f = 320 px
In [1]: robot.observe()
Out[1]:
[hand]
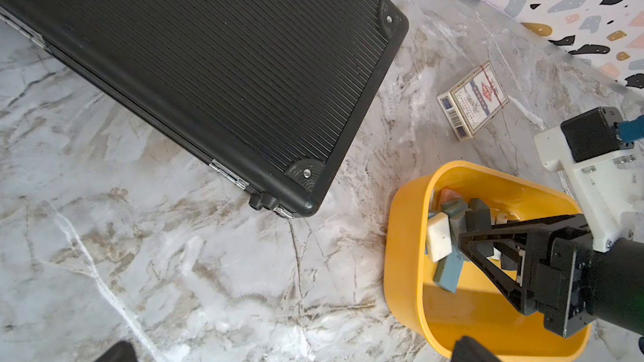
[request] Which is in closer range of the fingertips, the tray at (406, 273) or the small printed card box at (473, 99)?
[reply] the tray
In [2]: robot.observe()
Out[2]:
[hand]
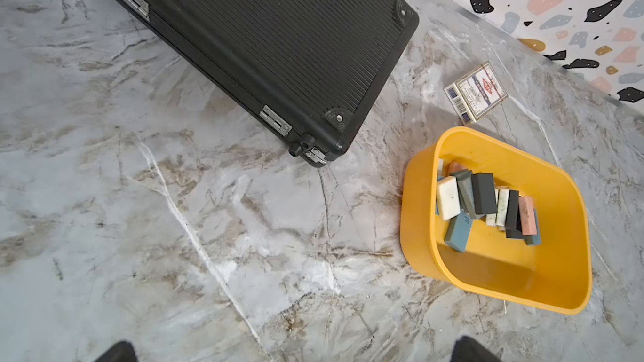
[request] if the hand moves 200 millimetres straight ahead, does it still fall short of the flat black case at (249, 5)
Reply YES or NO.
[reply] YES
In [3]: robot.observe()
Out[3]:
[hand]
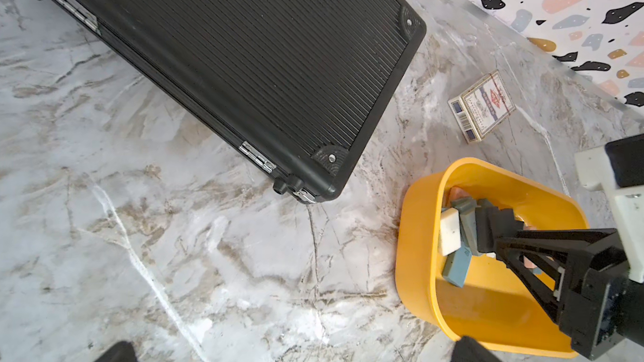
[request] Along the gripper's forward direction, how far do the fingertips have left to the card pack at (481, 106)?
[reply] 327 millimetres
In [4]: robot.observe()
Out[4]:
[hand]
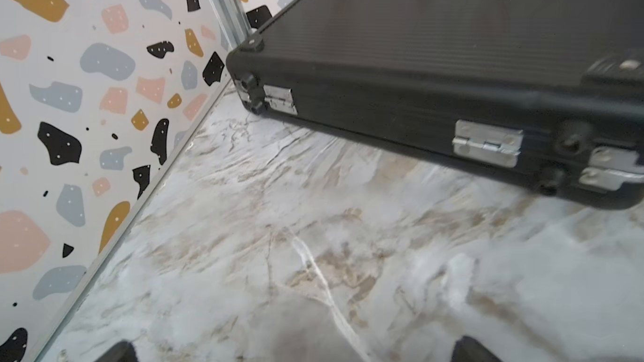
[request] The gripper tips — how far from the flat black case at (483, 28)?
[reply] 207 millimetres
